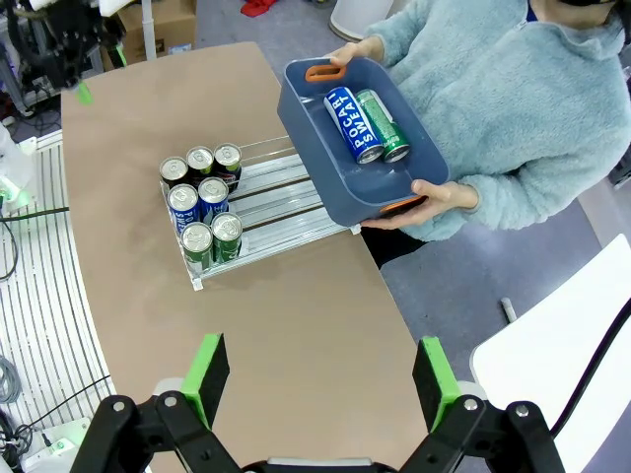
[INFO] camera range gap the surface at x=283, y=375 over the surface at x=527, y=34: 23.5 cm.
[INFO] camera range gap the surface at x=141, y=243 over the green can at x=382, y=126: 9.8 cm.
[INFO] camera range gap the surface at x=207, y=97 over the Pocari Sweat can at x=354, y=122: 27.4 cm.
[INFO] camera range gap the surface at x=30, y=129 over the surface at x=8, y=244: 84.1 cm.
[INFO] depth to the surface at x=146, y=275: 64.4 cm.
